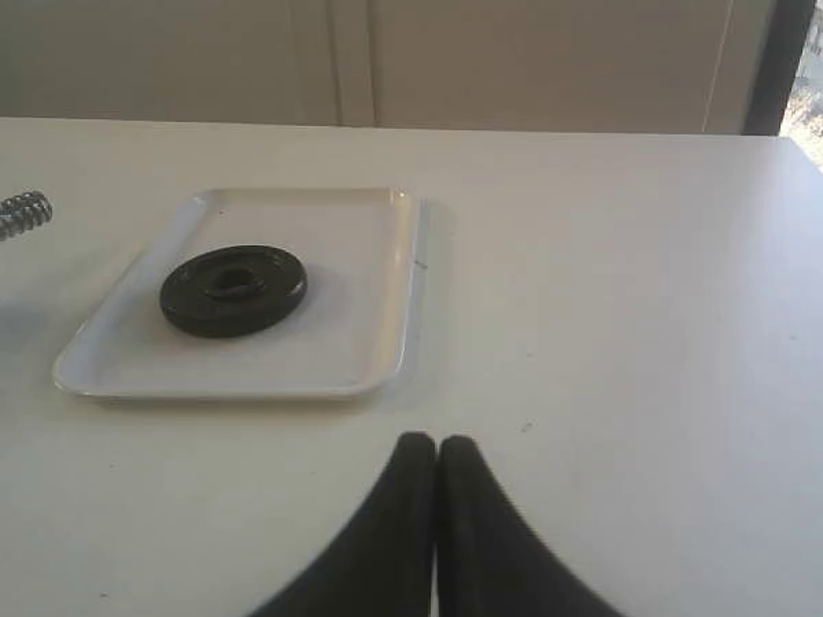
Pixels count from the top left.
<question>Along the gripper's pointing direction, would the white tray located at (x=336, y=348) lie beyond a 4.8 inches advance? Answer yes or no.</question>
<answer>Yes.</answer>
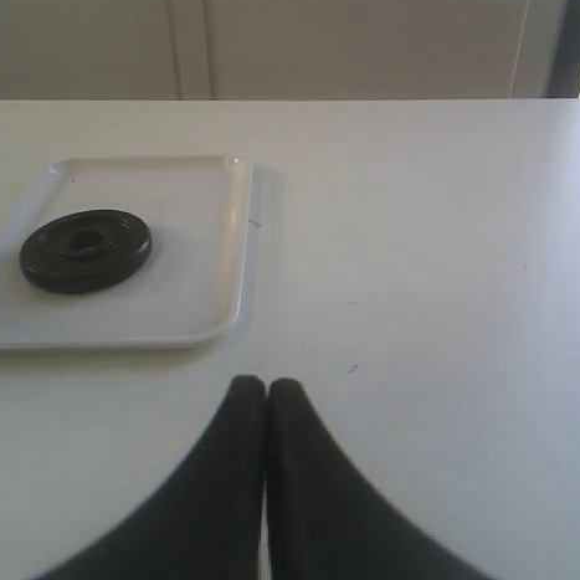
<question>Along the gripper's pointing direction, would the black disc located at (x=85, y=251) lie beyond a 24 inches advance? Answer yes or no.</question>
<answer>No.</answer>
